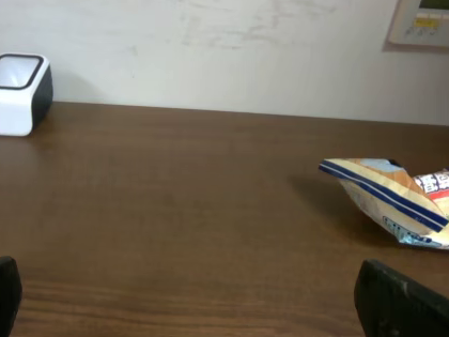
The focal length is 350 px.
### Is the snack bag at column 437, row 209 right of the gripper or left of it?
right

### How much farther forward along the tool axis is the snack bag than the fingertips? A rough figure will do. Don't use digits.
one hundred seventy-four millimetres

